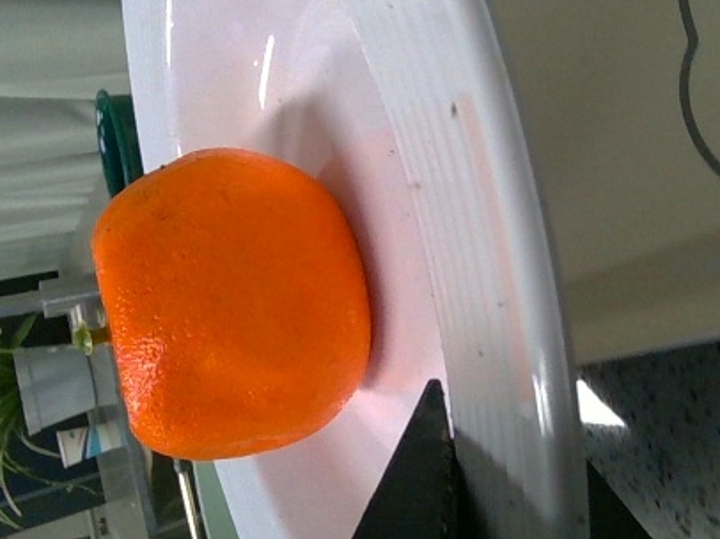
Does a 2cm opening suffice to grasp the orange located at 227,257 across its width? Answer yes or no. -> no
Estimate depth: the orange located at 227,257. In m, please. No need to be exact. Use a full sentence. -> The distance between the lens and the orange located at 227,257 is 0.14m.
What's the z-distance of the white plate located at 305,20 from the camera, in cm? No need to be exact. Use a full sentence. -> Relative to the camera, the white plate located at 305,20 sits at a depth of 16cm.
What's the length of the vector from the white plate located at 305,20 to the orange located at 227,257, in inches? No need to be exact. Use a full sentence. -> Measured in 3D, the distance from the white plate located at 305,20 to the orange located at 227,257 is 2in.
